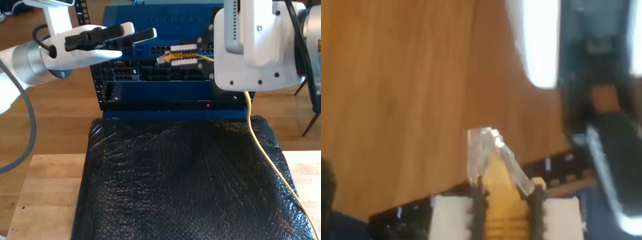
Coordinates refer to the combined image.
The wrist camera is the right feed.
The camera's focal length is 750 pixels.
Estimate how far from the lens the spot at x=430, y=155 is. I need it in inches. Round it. Approximately 85 in.
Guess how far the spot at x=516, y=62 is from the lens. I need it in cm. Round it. 264 cm from the camera.
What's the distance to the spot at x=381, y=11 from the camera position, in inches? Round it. Maybe 85 in.
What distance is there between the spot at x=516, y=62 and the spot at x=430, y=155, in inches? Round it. Around 24 in, point to point.
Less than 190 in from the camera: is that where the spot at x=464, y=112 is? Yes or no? yes
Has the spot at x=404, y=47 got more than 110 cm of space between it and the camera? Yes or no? yes
